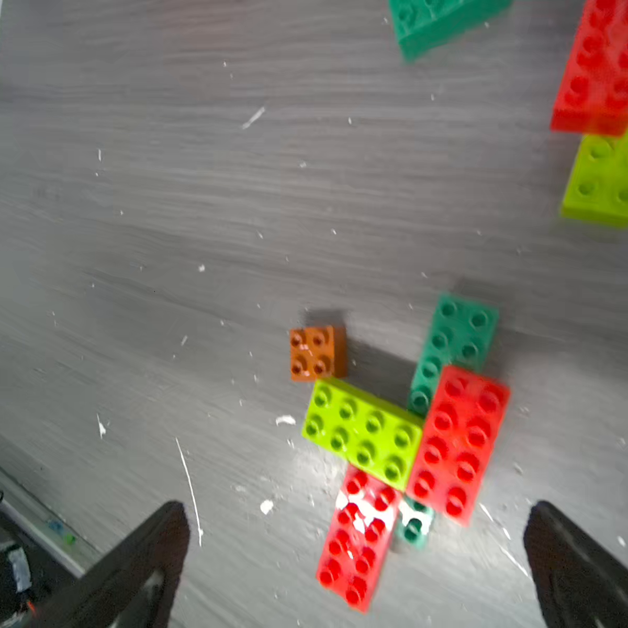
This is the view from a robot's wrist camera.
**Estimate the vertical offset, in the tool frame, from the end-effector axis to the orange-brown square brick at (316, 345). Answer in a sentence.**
The TCP, moving up or down in gripper coordinates to center on the orange-brown square brick at (316, 345), needs to go 2.4 cm down.

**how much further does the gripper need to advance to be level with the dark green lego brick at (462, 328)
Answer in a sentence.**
The forward distance from the fingertips along the gripper's pointing direction to the dark green lego brick at (462, 328) is 10.2 cm.

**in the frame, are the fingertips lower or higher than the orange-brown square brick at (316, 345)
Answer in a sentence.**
The fingertips are lower in the frame.

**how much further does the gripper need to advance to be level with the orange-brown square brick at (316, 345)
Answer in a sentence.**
The forward distance from the fingertips along the gripper's pointing direction to the orange-brown square brick at (316, 345) is 12.5 cm.

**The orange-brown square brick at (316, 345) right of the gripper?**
No

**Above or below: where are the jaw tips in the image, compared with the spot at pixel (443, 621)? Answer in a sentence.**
The jaw tips appear above the spot at pixel (443, 621) in the image.

